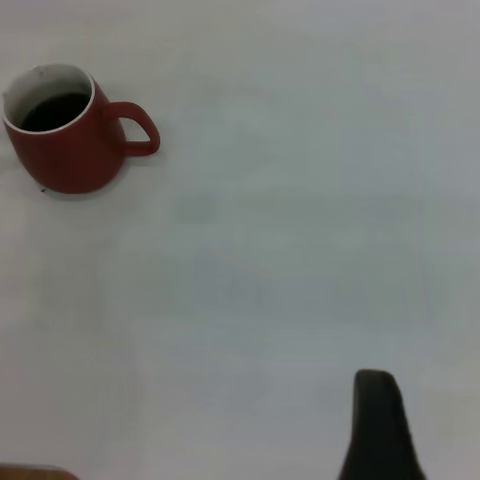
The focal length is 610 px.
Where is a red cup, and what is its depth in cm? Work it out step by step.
Position in the image: (64, 140)
Endpoints: (19, 159), (108, 100)
Span in the image = √((108 − 19)² + (159 − 100)²) = 107 px
Physical span ≈ 9.4 cm
Distance from the camera = focal length × physical span / span in the image = 610 × 9.4 / 107 = 53.6 cm
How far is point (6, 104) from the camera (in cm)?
51.8
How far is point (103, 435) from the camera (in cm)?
45.8
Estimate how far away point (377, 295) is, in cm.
51.0
